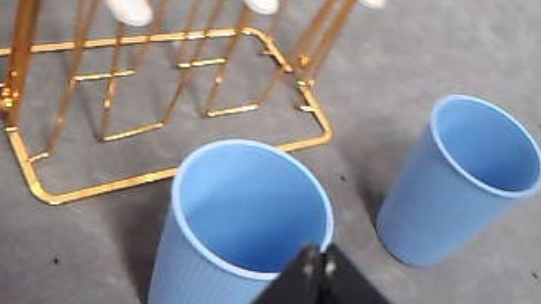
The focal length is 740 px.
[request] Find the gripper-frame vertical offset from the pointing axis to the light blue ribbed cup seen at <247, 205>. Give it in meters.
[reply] 0.118 m down
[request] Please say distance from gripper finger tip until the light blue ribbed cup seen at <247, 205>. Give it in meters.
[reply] about 0.286 m
